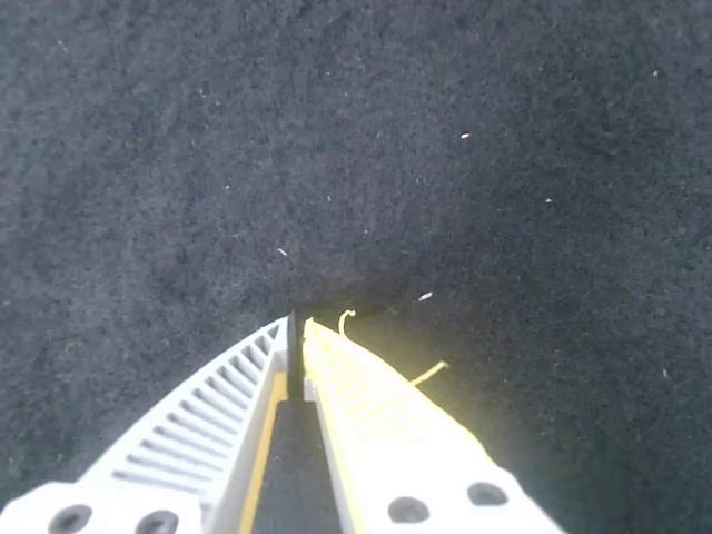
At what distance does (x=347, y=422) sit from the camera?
0.302ft

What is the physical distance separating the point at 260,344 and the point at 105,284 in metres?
0.05

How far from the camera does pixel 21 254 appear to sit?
0.440ft

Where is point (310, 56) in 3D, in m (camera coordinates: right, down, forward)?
(-0.009, -0.056, 0.140)

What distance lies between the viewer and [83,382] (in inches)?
5.20

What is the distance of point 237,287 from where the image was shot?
0.442ft

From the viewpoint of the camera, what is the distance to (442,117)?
14.0 centimetres

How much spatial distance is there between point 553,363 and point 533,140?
0.06 meters

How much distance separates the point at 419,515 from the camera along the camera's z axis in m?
0.07

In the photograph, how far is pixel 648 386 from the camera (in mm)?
135

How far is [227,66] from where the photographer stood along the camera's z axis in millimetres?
139

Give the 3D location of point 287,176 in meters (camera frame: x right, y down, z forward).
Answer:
(-0.015, -0.022, 0.137)

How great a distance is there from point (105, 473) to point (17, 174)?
93 mm

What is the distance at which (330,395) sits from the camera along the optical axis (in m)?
0.10

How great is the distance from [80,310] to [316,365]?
68 millimetres

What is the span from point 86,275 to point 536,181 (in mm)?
124

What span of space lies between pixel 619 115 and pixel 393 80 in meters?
0.06

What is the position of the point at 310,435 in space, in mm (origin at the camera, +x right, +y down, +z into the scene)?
(-8, 42, 122)
